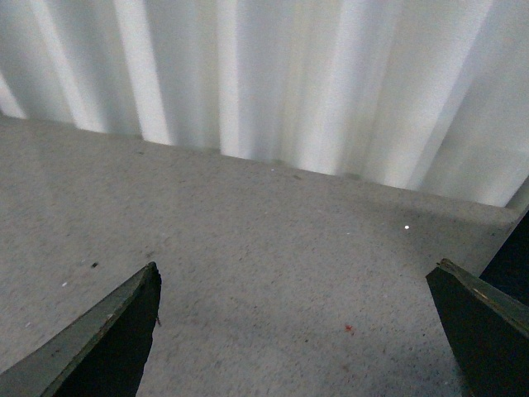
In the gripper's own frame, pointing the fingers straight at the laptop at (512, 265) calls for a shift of 23 cm to the right and 14 cm down.
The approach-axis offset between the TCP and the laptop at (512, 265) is 16 cm.
